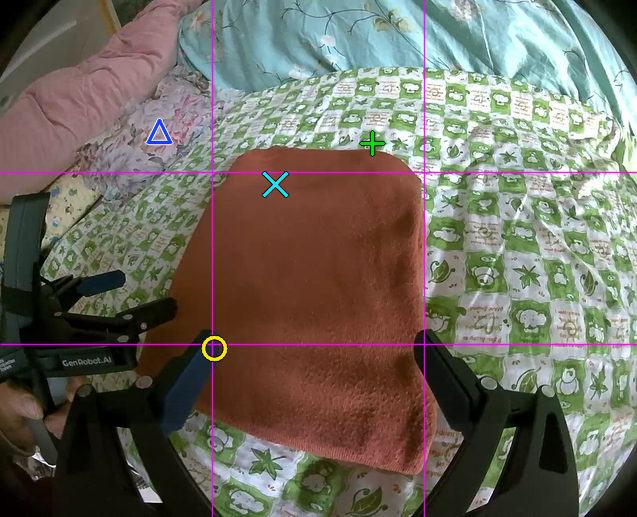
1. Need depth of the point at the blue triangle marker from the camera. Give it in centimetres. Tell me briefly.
44.3 centimetres, roughly.
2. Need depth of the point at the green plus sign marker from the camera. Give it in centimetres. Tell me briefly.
31.7 centimetres from the camera.
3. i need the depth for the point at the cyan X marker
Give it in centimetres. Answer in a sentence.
It's about 25.5 centimetres away.
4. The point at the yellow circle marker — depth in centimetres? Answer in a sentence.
Its depth is about 10.0 centimetres.
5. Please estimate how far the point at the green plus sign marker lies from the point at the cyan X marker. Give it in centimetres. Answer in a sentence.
It comes to 16.5 centimetres.
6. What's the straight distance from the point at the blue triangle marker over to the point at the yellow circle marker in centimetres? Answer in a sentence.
It comes to 59.8 centimetres.
